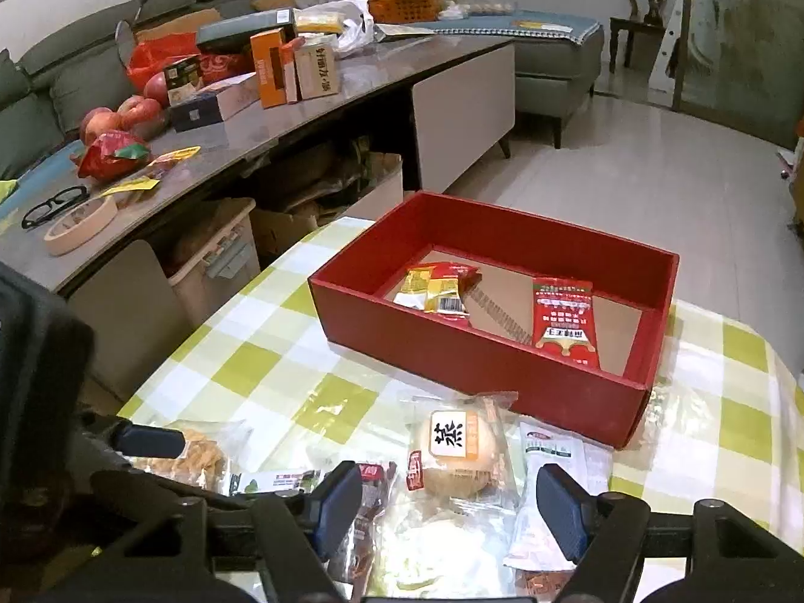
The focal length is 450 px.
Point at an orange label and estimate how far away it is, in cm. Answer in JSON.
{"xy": [462, 450], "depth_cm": 28.6}
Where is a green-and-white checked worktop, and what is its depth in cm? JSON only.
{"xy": [299, 364], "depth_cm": 39.6}
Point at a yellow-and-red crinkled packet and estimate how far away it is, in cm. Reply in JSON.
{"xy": [441, 290], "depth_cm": 41.1}
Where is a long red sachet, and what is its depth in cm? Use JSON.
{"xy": [566, 321], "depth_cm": 39.4}
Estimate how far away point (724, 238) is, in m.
0.981
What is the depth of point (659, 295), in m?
0.403
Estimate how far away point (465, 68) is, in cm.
83.8
